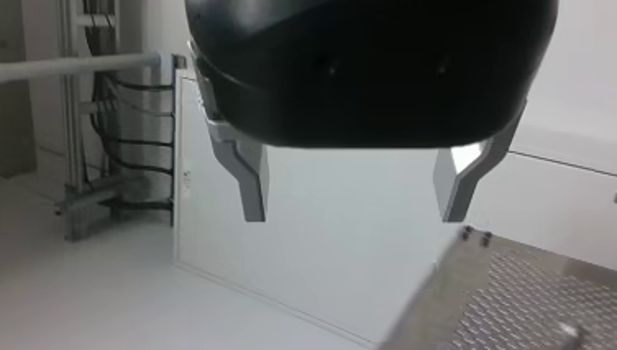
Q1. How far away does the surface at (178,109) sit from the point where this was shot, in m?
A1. 1.599 m

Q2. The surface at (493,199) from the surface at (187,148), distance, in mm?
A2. 951 mm

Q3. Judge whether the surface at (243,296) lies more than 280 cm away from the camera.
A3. no

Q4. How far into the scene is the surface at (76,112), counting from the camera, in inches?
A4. 68.9 in

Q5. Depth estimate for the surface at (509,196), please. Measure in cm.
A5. 116.6 cm

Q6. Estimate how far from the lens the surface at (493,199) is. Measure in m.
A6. 1.187 m

